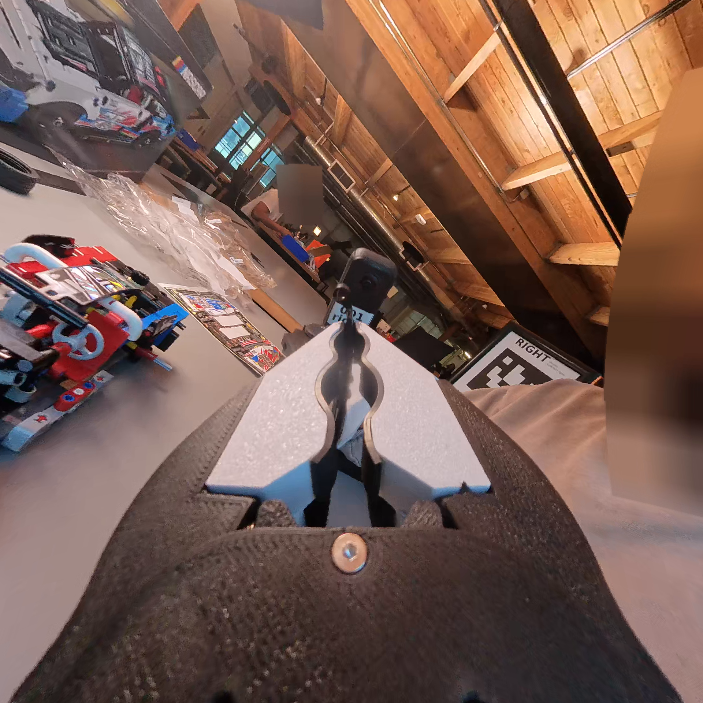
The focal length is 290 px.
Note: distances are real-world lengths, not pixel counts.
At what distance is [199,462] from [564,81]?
3310mm

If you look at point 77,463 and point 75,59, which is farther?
point 75,59

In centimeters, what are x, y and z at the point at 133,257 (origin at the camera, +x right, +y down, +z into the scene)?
(-29.8, -12.9, 40.3)

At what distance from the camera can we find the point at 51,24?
0.318 metres

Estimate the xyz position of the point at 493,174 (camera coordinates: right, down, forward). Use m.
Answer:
(1.794, -2.249, 3.740)

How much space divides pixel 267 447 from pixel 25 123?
574 mm

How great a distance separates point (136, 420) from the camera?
21.5 cm

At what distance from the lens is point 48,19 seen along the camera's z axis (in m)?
0.314

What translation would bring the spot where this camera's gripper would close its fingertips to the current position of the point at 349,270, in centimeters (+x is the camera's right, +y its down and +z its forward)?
(-0.2, -5.7, 10.7)

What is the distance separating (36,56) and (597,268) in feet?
16.852

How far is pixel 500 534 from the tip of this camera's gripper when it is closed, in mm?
112

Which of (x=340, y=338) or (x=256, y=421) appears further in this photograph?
(x=340, y=338)

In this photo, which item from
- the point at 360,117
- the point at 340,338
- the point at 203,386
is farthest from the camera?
the point at 360,117

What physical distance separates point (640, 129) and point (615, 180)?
34.0 cm

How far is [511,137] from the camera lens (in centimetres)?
342.3

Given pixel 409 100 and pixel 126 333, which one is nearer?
pixel 126 333

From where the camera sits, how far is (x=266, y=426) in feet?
0.258

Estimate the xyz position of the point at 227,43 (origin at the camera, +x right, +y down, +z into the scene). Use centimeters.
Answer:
(-198.7, -494.8, 474.2)

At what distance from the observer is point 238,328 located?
0.499 meters

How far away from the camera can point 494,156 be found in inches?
144.39

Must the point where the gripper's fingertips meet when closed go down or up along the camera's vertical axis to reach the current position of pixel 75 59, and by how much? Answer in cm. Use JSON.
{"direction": "up", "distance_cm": 34.0}

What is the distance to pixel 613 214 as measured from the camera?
8.422 ft

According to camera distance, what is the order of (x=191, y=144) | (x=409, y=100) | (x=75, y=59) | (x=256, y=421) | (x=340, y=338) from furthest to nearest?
(x=409, y=100) → (x=191, y=144) → (x=75, y=59) → (x=340, y=338) → (x=256, y=421)

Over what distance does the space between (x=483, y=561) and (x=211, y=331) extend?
0.430 meters

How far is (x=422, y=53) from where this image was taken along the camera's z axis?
3238 mm

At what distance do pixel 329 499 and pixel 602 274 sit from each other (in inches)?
199.57

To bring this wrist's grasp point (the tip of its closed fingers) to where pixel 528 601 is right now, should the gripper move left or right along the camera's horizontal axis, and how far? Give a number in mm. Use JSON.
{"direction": "right", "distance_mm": 27}
